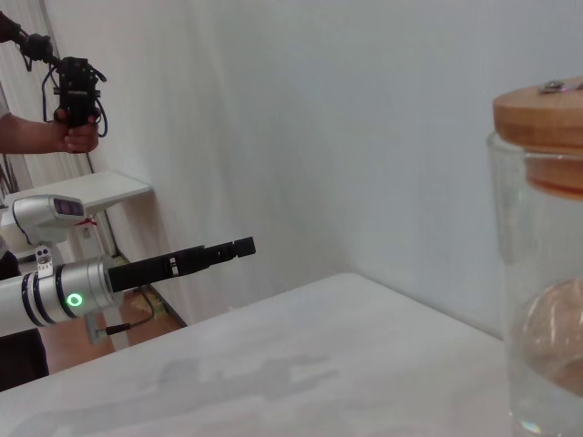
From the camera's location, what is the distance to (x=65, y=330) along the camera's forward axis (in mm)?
2922

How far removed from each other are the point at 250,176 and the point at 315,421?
0.745 meters

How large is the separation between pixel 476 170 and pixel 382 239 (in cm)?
24.8

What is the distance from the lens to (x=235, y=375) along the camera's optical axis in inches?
28.84

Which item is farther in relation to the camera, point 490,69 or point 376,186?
point 376,186

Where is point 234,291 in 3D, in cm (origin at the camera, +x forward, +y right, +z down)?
(163.2, -18.7, 21.4)

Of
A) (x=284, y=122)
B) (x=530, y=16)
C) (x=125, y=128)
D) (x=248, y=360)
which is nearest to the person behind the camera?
(x=530, y=16)

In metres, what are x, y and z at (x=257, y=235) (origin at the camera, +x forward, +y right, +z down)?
(1.340, -0.098, 0.038)

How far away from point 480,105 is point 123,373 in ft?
1.963

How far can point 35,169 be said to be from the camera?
3.634 meters

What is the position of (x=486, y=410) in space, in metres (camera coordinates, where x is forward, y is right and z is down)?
(0.584, 0.198, 0.200)

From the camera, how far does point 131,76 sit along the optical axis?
194.0 centimetres

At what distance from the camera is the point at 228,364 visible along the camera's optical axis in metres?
0.764

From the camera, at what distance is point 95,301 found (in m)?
0.591

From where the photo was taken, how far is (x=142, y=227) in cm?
259.8

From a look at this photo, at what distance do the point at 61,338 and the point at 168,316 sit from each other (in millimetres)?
582

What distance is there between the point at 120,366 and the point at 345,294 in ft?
1.191

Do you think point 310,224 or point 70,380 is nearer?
point 70,380

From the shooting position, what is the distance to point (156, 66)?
1.657m

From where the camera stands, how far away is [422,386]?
63.9cm

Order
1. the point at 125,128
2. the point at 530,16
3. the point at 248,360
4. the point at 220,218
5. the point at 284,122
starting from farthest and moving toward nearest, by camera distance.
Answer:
the point at 125,128 → the point at 220,218 → the point at 284,122 → the point at 248,360 → the point at 530,16

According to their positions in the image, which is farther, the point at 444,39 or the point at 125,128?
the point at 125,128

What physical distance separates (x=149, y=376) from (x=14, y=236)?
27.9 centimetres
